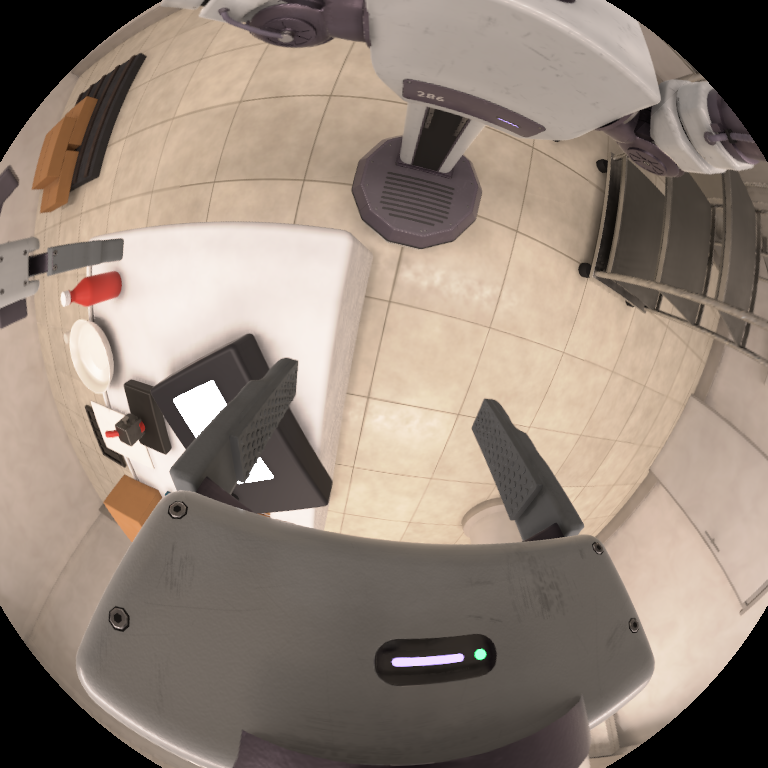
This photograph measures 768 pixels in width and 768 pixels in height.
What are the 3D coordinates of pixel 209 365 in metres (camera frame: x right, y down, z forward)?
(-0.322, -0.034, 0.420)

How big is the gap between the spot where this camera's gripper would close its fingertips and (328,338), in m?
0.379

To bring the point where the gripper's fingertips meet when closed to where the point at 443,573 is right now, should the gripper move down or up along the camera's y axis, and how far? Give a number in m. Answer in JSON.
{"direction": "down", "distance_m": 0.026}

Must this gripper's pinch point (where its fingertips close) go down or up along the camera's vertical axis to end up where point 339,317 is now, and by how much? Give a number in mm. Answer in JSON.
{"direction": "up", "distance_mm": 135}

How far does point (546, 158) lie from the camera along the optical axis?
2.916ft

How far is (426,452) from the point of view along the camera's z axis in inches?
66.33

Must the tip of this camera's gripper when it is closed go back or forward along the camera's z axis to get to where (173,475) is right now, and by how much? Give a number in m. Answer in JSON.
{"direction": "back", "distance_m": 0.093}

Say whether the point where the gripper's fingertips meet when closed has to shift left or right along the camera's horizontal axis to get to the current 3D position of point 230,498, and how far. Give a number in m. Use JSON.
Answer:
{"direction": "left", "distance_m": 0.044}

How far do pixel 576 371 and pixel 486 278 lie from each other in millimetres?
891

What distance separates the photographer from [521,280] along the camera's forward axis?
47.73 inches

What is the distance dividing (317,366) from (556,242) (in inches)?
56.30

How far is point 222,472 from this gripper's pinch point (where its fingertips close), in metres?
0.095

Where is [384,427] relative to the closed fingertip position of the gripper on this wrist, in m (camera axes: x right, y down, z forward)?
(-0.001, 0.255, 1.453)

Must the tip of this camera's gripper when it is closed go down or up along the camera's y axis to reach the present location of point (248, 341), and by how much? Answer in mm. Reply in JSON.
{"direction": "up", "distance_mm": 87}

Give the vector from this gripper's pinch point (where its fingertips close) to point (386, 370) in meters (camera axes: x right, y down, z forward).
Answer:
(0.010, -0.080, 1.294)

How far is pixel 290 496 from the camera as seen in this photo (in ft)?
1.838

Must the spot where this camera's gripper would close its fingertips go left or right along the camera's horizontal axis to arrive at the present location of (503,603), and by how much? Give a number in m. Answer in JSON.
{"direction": "right", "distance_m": 0.017}

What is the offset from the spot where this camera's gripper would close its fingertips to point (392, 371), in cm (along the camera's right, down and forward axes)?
(4.2, -7.5, 129.7)

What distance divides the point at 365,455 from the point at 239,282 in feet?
4.684

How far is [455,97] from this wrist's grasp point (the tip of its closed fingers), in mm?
358
